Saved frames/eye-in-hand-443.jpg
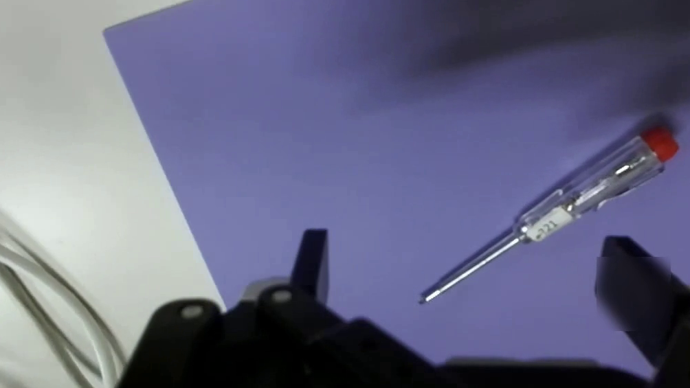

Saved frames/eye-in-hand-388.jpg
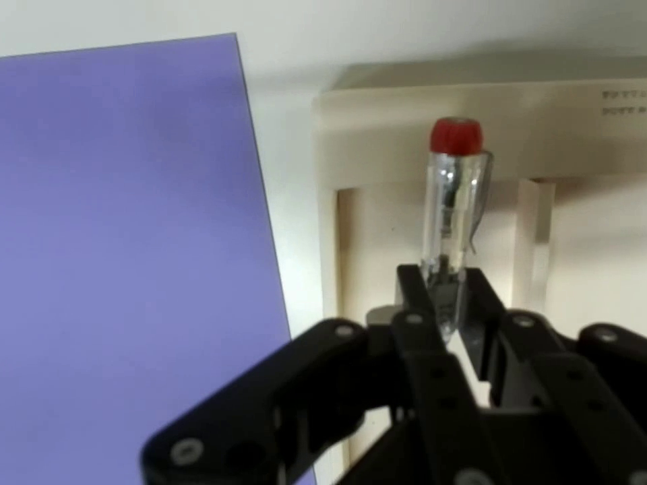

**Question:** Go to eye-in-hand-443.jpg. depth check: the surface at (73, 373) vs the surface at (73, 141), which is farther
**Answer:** surface at (73, 373)

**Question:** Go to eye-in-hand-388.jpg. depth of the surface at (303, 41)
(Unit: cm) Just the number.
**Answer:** 20.0

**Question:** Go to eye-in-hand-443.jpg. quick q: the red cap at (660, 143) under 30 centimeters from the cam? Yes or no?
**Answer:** yes

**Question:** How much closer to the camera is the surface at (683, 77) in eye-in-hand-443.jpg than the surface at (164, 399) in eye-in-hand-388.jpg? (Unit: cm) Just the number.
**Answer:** 4.7

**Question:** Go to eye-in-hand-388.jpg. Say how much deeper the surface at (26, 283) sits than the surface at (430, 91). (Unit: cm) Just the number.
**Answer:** 4.8

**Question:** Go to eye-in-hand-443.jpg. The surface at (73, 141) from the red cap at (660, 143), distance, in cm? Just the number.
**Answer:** 28.3

